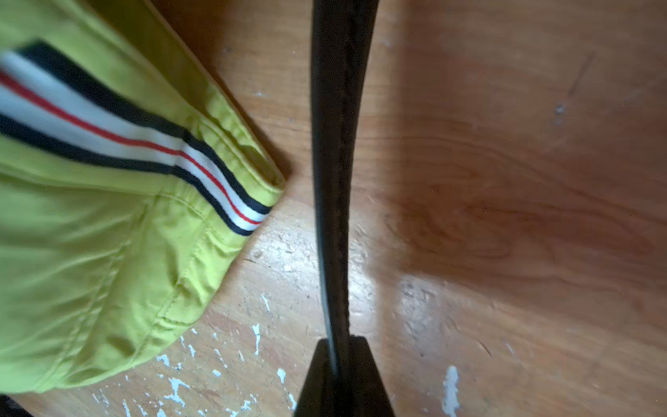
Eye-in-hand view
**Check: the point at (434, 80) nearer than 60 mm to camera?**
no

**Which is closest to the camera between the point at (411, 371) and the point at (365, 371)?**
point at (365, 371)

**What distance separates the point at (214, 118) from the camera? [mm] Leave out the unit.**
117

